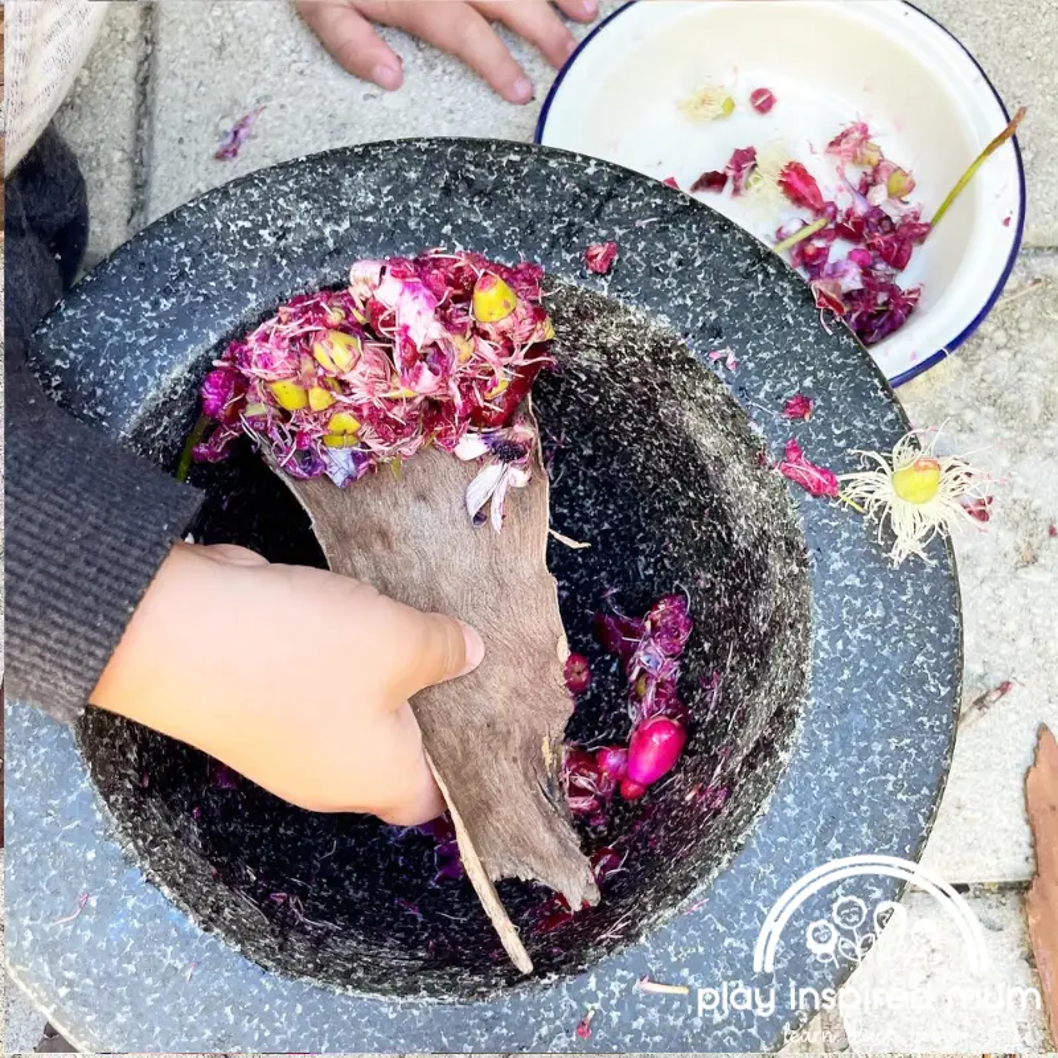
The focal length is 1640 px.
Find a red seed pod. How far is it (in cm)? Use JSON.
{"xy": [655, 750], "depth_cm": 35.1}
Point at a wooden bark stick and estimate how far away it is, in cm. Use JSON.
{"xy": [513, 675], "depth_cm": 35.0}
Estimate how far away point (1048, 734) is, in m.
0.438
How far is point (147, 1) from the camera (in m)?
0.461
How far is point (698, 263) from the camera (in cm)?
31.7
